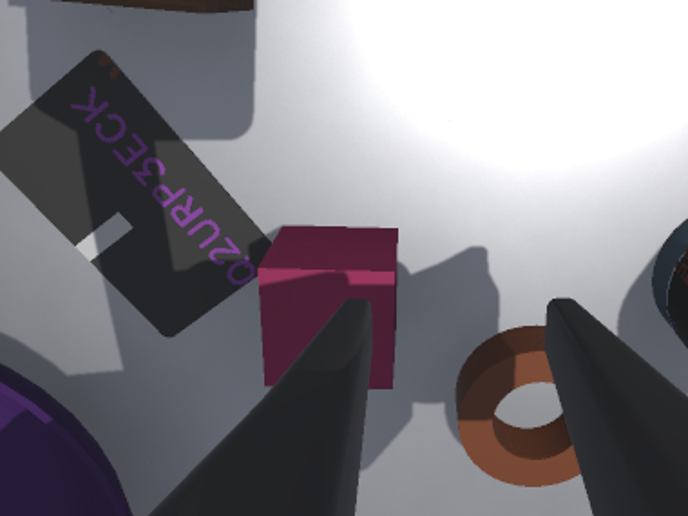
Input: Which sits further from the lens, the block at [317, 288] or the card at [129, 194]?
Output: card
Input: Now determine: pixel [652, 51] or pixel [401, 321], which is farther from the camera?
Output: pixel [401, 321]
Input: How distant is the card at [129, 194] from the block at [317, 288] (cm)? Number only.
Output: 7.8
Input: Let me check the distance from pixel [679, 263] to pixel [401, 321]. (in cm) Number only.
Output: 9.6
